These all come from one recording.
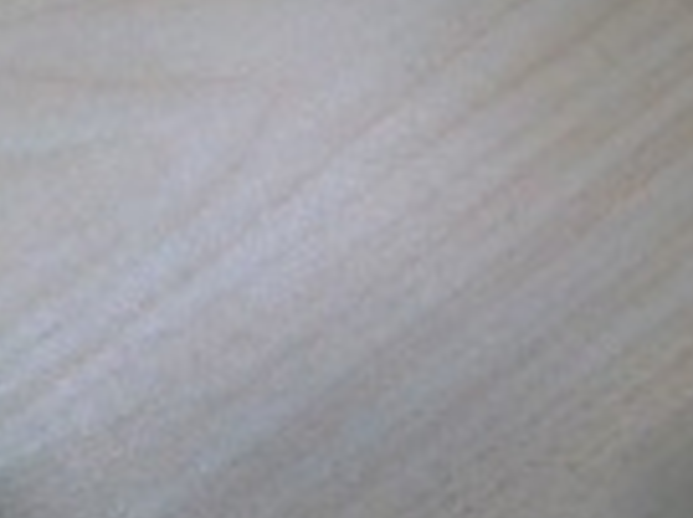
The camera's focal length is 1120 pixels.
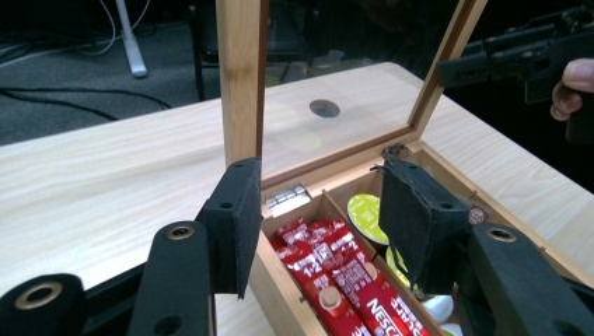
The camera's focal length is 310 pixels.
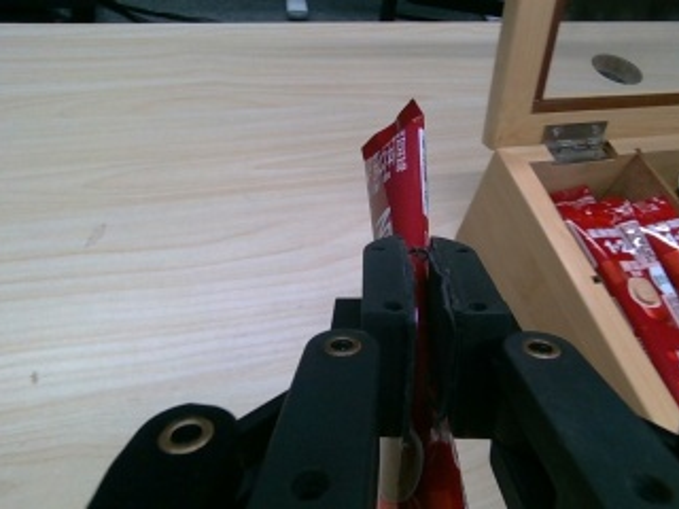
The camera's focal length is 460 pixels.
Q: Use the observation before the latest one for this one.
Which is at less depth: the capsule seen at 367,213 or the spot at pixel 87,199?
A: The capsule seen at 367,213 is closer.
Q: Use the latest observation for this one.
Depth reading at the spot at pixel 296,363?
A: Somewhere near 22.8 centimeters.
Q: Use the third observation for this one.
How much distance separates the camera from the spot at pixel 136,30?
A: It's about 38.3 centimeters away.
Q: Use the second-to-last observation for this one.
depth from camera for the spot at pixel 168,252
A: 6.2 centimeters or so.
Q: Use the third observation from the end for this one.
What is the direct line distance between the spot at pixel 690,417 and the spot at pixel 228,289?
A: My estimate is 4.7 centimeters.
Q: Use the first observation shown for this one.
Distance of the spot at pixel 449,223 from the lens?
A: Roughly 12.1 centimeters.
